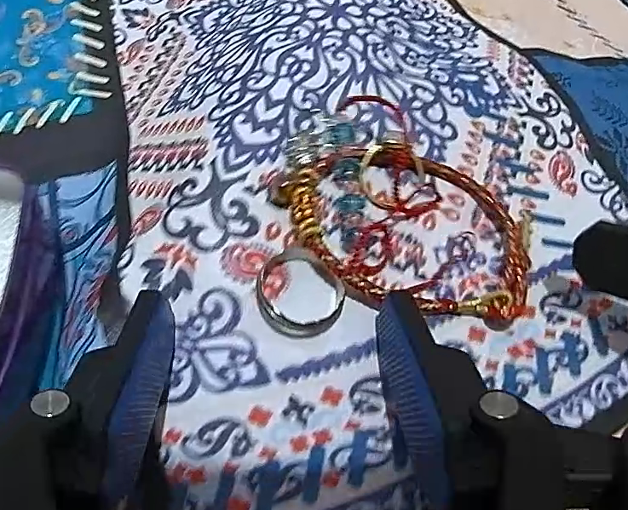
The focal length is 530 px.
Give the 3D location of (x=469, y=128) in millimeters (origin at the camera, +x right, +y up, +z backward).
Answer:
(51, 40, -161)

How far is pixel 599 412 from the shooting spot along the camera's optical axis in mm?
108

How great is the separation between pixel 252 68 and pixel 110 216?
0.216 feet

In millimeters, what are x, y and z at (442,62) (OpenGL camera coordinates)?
(47, 68, -176)

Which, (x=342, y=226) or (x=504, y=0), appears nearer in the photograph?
(x=342, y=226)

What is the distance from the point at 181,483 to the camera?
0.100 meters

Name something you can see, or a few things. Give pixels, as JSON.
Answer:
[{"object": "gold-and-red twisted bracelet", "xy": [415, 230]}]

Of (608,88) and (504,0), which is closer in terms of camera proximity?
(608,88)

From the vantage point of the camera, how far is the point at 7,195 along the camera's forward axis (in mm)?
136

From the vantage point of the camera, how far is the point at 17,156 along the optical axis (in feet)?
0.572

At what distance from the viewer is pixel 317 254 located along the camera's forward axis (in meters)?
0.134

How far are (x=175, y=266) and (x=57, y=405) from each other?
0.058 meters

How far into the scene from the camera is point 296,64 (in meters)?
0.157

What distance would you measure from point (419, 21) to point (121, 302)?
6.13 inches

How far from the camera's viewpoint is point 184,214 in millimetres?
134

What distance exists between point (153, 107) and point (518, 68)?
5.54 inches

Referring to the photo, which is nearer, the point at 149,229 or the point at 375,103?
the point at 149,229

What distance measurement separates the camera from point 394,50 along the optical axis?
0.561 ft
